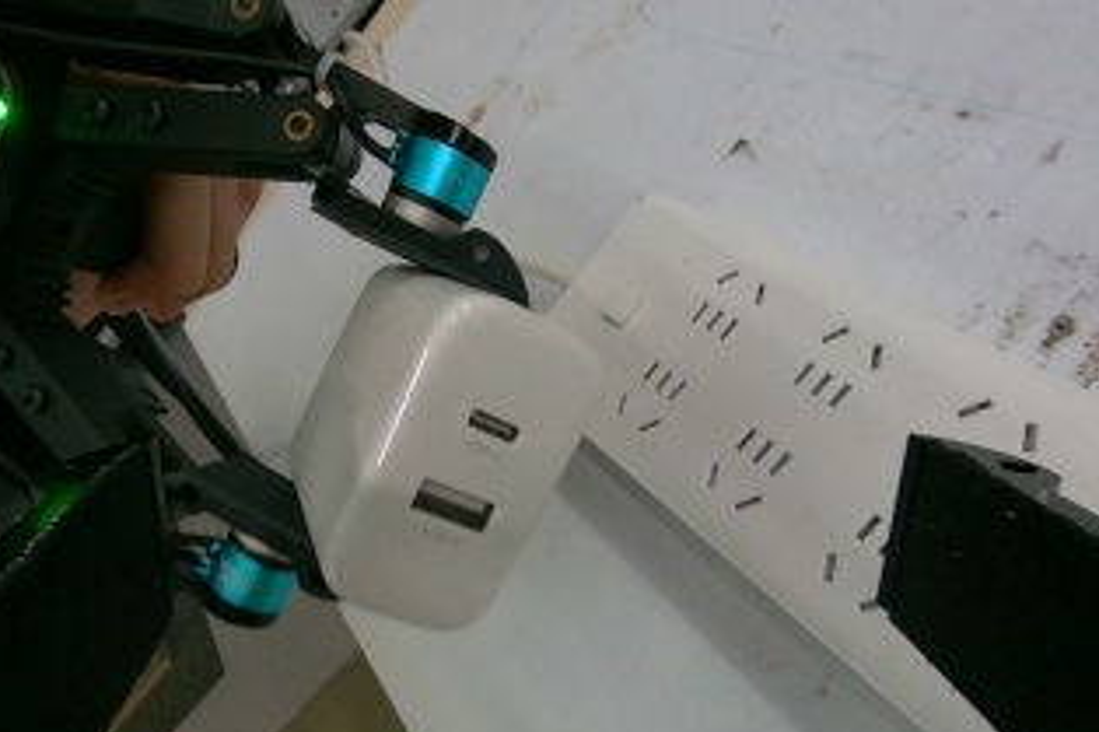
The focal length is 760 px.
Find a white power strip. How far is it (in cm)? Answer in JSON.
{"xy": [775, 376], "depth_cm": 22.7}
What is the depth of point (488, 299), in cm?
10.2
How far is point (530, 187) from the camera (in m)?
0.370
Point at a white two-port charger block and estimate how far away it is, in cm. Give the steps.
Location: (456, 394)
Edge pixels: (358, 605), (499, 304)
Size in the image = √((499 − 358)² + (605 − 304)²) = 332 px
Actual size ≈ 4.8 cm
Depth = focal length × actual size ÷ size in the image = 760 × 4.8 ÷ 332 = 11.0 cm
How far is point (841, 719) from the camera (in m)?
0.208
